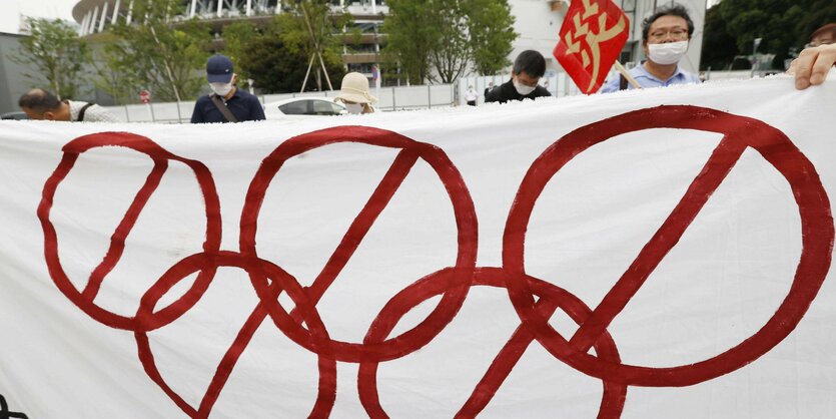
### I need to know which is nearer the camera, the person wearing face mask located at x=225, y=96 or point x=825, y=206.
point x=825, y=206

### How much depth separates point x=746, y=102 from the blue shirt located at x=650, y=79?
2.9 ft

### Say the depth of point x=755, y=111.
4.3 ft

